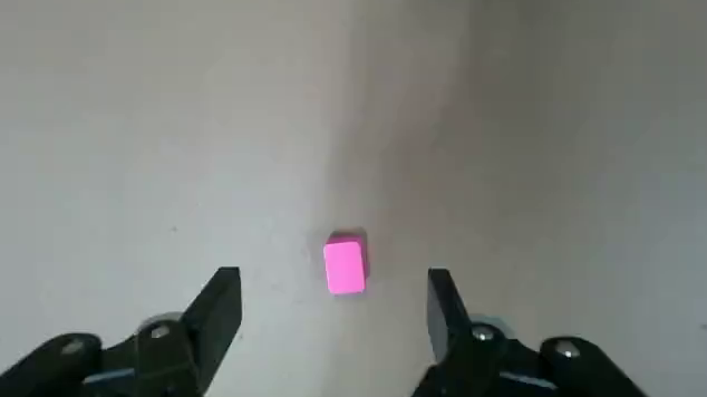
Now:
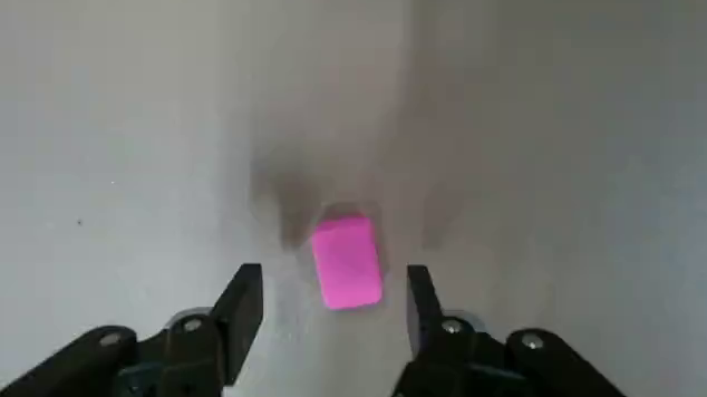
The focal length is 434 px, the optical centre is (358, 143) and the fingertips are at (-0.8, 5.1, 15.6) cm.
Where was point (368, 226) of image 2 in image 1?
[360, 242]
